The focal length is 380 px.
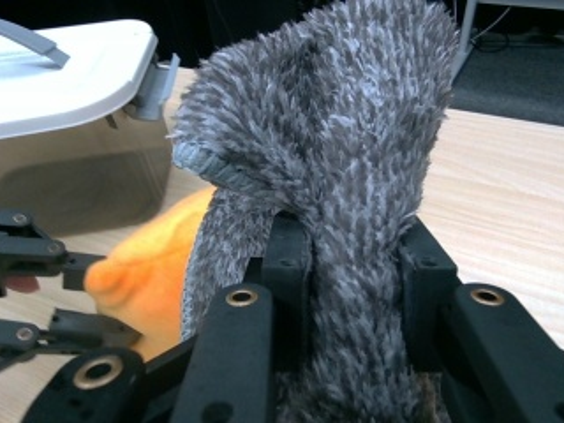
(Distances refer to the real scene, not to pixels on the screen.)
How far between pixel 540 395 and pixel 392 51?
7.6cm

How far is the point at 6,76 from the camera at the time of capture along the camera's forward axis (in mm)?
307

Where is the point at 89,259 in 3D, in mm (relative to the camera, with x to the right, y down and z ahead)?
(-99, 25, 203)

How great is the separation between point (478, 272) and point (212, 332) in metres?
0.278

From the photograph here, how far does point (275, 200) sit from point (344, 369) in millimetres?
41

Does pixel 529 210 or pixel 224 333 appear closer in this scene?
pixel 224 333

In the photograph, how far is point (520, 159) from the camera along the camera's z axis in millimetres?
366

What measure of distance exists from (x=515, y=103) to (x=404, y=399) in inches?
69.18

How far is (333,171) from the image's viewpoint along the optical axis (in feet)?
0.282

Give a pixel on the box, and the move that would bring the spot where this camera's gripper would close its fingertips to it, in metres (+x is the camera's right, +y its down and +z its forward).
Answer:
(32, 97), offset (-0.189, -0.087, 0.164)

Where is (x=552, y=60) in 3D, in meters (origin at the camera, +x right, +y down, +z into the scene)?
(1.265, -0.706, 1.692)

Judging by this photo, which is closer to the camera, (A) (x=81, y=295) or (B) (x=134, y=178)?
(A) (x=81, y=295)

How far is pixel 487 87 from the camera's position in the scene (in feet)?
5.233

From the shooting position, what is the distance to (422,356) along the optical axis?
7.7 cm

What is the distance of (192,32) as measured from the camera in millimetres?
1688

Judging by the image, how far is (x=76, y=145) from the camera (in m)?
0.411

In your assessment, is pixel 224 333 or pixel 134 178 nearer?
pixel 224 333

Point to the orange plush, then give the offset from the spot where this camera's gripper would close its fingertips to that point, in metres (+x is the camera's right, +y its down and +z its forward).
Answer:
(148,268), offset (-0.075, 0.016, 0.059)

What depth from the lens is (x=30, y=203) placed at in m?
0.407

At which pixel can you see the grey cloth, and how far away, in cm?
(333, 140), 8.7 cm
